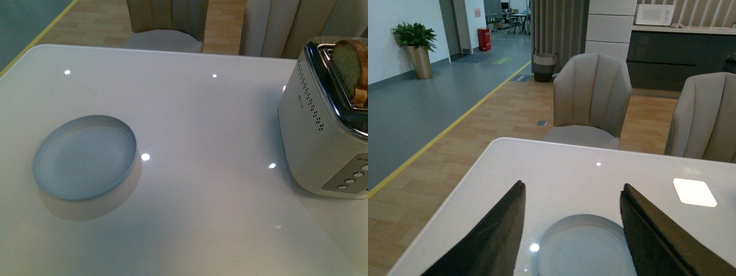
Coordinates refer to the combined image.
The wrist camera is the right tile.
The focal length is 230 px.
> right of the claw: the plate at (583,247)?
Yes.
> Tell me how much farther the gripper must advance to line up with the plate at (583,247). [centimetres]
21.6 centimetres.
